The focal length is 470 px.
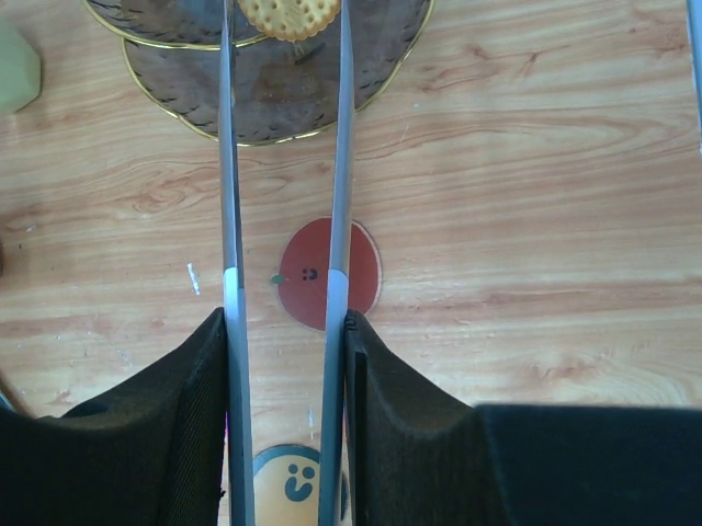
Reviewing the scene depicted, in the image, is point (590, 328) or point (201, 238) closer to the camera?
point (590, 328)

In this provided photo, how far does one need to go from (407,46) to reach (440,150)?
3.03 inches

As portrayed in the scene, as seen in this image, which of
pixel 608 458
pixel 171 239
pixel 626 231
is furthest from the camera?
pixel 171 239

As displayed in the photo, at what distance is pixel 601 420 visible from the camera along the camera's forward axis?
1.40 inches

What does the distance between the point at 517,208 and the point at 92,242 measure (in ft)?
1.11

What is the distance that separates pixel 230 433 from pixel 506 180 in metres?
0.29

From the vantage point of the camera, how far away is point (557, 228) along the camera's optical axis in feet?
1.14

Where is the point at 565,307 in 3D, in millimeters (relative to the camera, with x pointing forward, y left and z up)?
(347, -151, -31)

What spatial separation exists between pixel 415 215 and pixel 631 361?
18.0cm

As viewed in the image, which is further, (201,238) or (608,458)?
(201,238)

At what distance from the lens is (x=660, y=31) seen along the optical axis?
342 mm

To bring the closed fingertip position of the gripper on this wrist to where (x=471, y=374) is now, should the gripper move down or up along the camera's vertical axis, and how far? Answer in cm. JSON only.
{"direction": "down", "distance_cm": 6.2}

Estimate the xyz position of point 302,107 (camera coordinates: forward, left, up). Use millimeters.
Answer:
(349, 37, 116)

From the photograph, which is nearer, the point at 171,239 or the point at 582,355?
the point at 582,355

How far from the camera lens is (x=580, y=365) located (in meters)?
0.35

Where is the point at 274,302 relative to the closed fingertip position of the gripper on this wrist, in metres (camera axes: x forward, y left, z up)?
(0.217, 0.041, -0.012)

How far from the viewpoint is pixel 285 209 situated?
36.5 cm

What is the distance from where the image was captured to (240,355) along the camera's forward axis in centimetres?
12.9

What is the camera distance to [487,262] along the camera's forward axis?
0.35m

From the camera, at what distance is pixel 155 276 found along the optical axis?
37.3 cm

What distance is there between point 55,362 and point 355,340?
0.37 meters

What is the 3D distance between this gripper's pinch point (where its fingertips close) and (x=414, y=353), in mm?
223

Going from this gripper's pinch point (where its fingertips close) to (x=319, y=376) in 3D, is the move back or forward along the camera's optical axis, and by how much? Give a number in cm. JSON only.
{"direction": "forward", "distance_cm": 21.4}

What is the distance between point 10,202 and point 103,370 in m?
0.17

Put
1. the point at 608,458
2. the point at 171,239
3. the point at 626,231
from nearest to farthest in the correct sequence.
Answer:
1. the point at 608,458
2. the point at 626,231
3. the point at 171,239

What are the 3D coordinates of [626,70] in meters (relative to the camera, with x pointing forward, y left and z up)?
(0.344, -0.192, 0.135)

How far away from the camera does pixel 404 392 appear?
8.4cm
